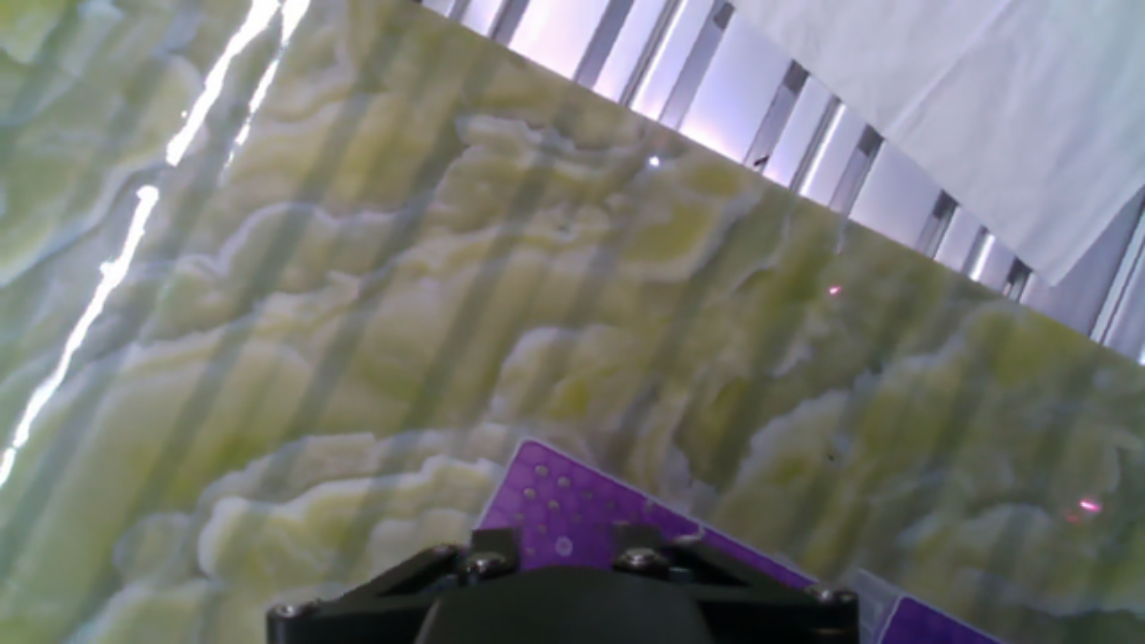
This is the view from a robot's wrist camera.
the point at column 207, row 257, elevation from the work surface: 0.00m
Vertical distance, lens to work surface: 0.33m
